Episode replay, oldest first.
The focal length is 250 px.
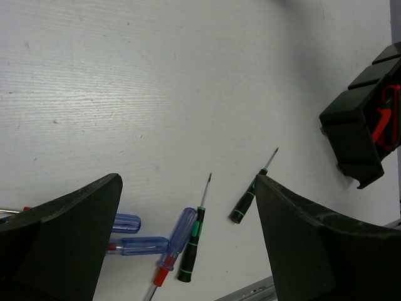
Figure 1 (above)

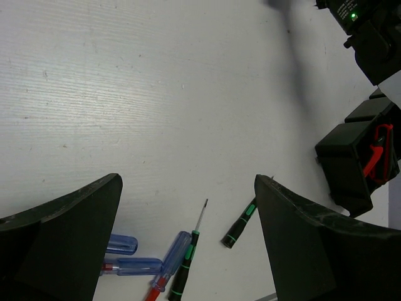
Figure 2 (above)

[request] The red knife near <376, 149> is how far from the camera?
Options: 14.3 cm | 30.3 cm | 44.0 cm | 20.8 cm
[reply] 44.0 cm
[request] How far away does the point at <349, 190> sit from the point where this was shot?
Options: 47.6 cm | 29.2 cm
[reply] 47.6 cm
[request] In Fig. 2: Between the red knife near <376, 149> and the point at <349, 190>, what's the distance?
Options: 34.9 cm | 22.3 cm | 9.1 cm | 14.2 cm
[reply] 9.1 cm
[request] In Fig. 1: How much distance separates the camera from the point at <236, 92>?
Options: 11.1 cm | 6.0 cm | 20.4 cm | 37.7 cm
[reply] 37.7 cm
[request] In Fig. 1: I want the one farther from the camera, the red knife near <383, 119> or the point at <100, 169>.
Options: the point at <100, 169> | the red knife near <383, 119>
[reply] the red knife near <383, 119>
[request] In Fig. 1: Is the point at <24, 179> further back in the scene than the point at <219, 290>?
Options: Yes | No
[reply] No
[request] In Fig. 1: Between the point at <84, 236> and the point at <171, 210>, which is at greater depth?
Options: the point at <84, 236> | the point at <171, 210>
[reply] the point at <171, 210>
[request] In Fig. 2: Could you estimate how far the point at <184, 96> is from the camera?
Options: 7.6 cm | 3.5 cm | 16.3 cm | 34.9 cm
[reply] 34.9 cm
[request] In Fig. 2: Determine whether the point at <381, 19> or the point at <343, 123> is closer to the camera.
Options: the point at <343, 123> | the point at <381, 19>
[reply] the point at <381, 19>
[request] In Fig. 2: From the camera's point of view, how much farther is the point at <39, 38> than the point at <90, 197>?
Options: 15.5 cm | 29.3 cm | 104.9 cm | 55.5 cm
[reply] 15.5 cm
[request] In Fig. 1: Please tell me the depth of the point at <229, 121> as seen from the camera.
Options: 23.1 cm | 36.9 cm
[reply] 36.9 cm
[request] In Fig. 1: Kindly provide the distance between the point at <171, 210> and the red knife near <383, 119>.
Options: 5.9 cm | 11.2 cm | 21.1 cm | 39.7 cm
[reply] 39.7 cm
